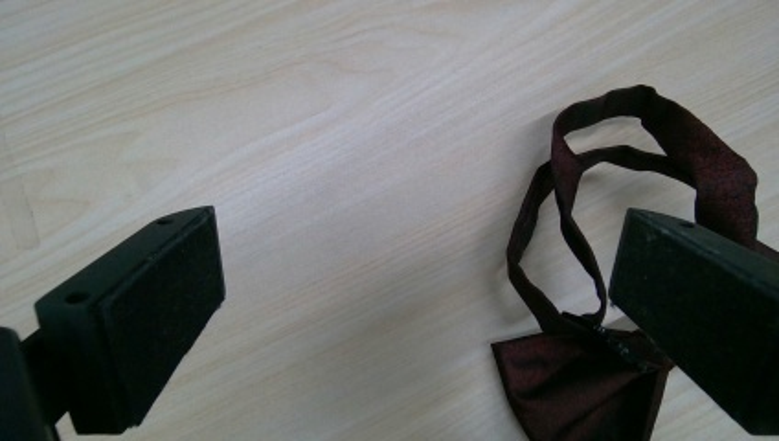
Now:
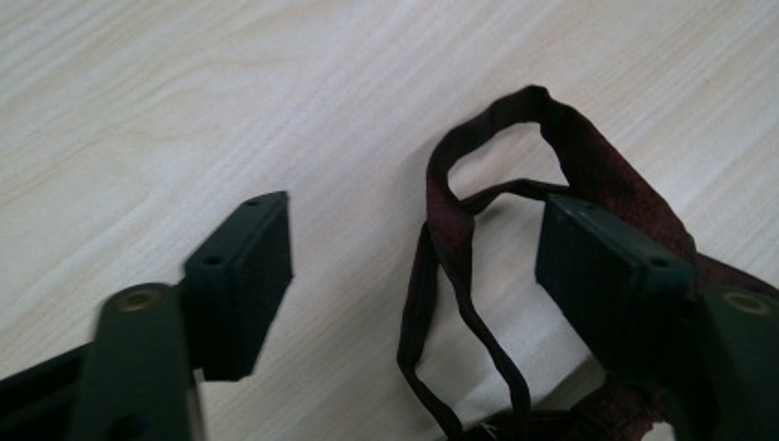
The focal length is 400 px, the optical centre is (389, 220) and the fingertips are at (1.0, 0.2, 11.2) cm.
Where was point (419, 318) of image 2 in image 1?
[523, 237]
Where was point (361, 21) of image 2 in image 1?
[512, 19]
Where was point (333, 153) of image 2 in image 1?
[473, 108]
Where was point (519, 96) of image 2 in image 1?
[630, 91]
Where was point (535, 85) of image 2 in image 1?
[645, 85]
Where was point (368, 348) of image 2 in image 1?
[477, 251]
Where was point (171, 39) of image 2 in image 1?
[368, 4]
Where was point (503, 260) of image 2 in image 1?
[591, 214]
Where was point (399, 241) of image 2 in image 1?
[514, 181]
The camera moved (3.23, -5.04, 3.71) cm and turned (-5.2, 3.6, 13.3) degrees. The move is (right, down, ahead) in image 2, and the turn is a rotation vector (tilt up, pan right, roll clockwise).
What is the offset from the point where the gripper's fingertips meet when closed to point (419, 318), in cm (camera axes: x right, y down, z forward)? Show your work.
In image 1: (523, 237)
Lens distortion: small
Corrected for the turn = (523, 237) rotated by (5.2, -3.6, -13.3) degrees = (492, 173)
Parallax in y = 173 − 318 = -145 px
Pixels from centre = 173 − 220 = -47 px
Depth = (focal length × move down − pixels from centre × move ahead) / parallax = (400 × (-5.04) − (-47) × 3.71) / (-145) = (-2016 − (-174.37)) / (-145) = -1841.63 / (-145) = 12.7 cm
Right of the camera = (x − centre x) × depth / focal length = (419 − 389) × 12.7 / 400 = 1.0 cm
Down from the camera = (y − centre y) × depth / focal length = (318 − 220) × 12.7 / 400 = 3.1 cm
From the fingertips = (right, down, depth) − fingertips = (1.0, 3.1, 12.7) − (1.0, 0.2, 11.2) = (0.0, 2.9, 1.5) cm
Is that point where the fingertips would close? no
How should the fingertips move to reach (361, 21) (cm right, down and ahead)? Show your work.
In image 1: (512, 19)
Lens distortion: small
Corrected for the turn = (512, 19) rotated by (5.2, -3.6, -13.3) degrees = (436, -47)
Parallax in x = 436 − 361 = 75 px
Pixels from centre = 436 − 389 = 47 px
Depth = (focal length × move right − pixels from centre × move ahead) / parallax = (400 × 3.23 − 47 × 3.71) / 75 = (1292 − 174.37) / 75 = 1117.63 / 75 = 14.9 cm
Right of the camera = (x − centre x) × depth / focal length = (361 − 389) × 14.9 / 400 = -1.0 cm
Down from the camera = (y − centre y) × depth / focal length = (21 − 220) × 14.9 / 400 = -7.4 cm
From the fingertips = (right, down, depth) − fingertips = (-1.0, -7.4, 14.9) − (1.0, 0.2, 11.2) = (-2.0, -7.6, 3.7) cm
Is that point where the fingertips would close? no
